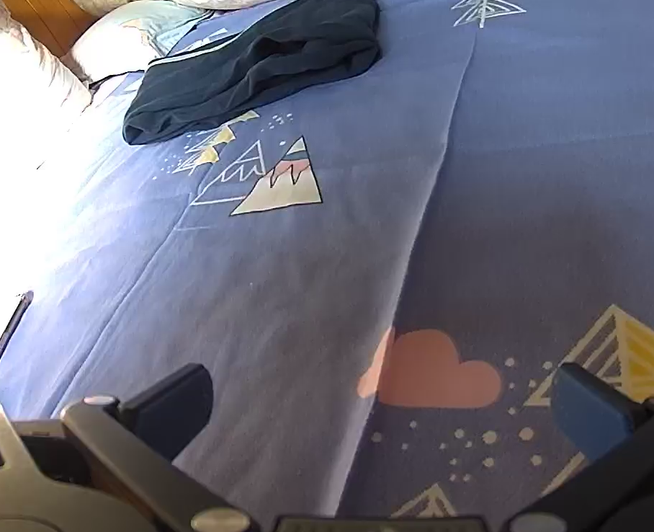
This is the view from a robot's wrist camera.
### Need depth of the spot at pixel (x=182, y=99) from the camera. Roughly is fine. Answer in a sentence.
From the viewpoint of this photo, the spot at pixel (x=182, y=99) is 24 inches away.

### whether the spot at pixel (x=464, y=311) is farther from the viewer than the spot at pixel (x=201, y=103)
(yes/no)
No.

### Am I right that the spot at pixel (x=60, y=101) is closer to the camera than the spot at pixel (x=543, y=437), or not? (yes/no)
No.

